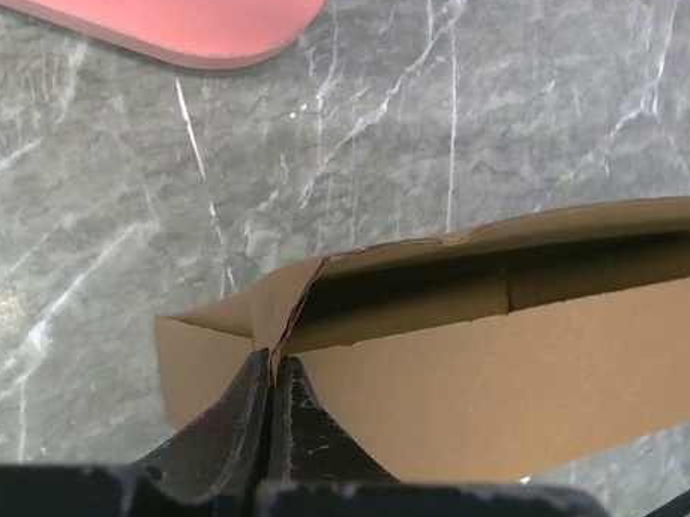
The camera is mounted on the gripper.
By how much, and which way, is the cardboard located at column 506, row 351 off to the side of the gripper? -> That's 72 millimetres right.
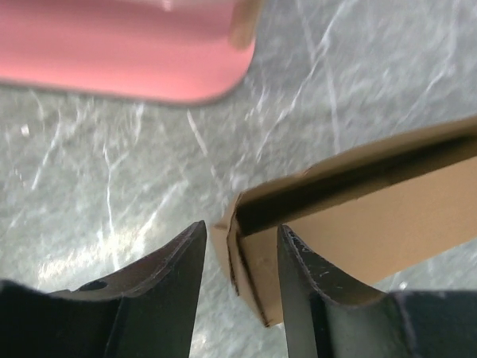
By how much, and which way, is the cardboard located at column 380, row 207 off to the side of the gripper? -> That's 92 millimetres right.
